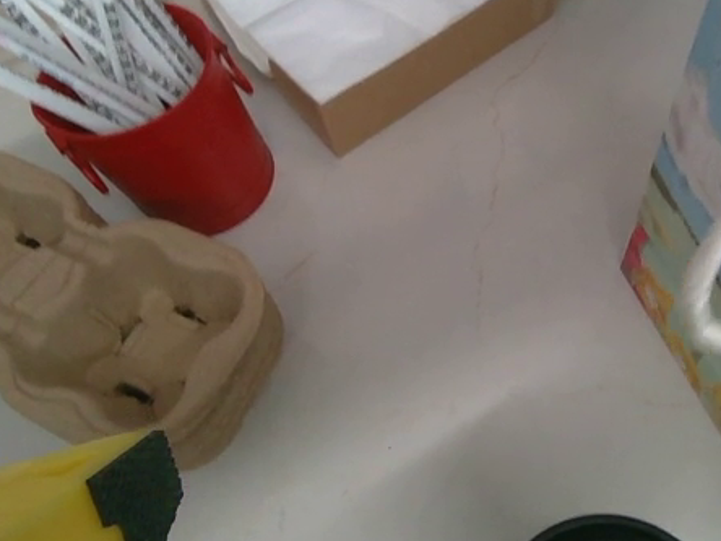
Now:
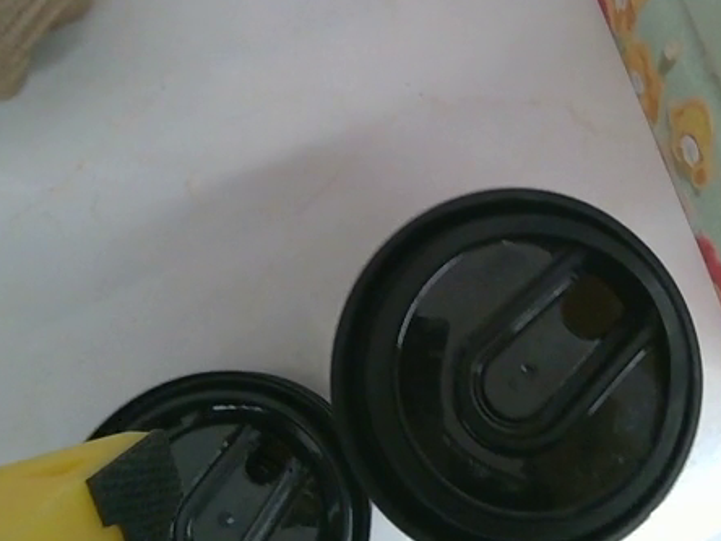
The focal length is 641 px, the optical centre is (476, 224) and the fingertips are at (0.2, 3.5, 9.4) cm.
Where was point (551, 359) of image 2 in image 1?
out of view
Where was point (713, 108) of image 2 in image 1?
out of view
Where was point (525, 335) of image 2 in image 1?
out of view
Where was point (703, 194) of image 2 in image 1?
out of view
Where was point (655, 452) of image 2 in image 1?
out of view
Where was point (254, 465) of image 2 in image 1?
out of view
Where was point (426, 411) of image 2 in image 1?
out of view
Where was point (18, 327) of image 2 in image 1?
out of view
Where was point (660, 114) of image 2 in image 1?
[701, 387]
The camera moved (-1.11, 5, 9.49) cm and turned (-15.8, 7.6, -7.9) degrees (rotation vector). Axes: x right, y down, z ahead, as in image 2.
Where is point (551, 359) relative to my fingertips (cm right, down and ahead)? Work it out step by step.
Same point in image 1: out of view, so can't triangulate
Depth by eye: about 14.2 cm
Right of the camera = (x - centre x) * depth / focal length = (551 - 476) * 14.2 / 641 = 1.7 cm
Down from the camera = (y - centre y) * depth / focal length = (359 - 224) * 14.2 / 641 = 3.0 cm
Offset = (right, down, depth) - fingertips = (1.7, 3.0, 14.2) - (0.2, 3.5, 9.4) = (1.5, -0.5, 4.8) cm
Between the fingers? no
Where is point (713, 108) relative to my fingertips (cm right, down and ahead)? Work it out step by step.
Same point in image 1: out of view, so can't triangulate
Depth by eye: about 23.6 cm
Right of the camera = (x - centre x) * depth / focal length = (713 - 476) * 23.6 / 641 = 8.7 cm
Down from the camera = (y - centre y) * depth / focal length = (108 - 224) * 23.6 / 641 = -4.3 cm
Offset = (right, down, depth) - fingertips = (8.7, -4.3, 23.6) - (0.2, 3.5, 9.4) = (8.5, -7.8, 14.2) cm
Between the fingers? no
